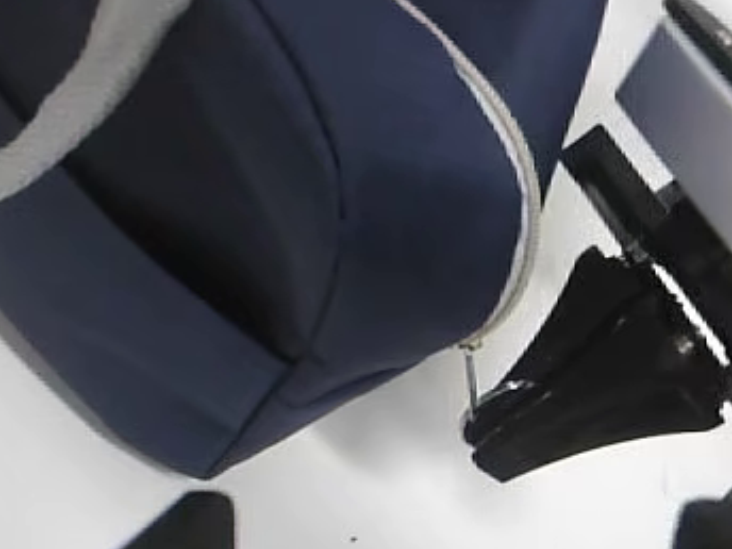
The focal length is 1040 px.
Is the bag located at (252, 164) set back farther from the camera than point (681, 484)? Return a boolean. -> false
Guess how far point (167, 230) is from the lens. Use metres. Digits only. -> 0.244
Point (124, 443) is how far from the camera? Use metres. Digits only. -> 0.343
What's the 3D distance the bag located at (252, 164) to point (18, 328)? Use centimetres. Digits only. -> 16.4
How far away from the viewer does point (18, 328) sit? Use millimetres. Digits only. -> 340
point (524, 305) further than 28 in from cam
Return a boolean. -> false
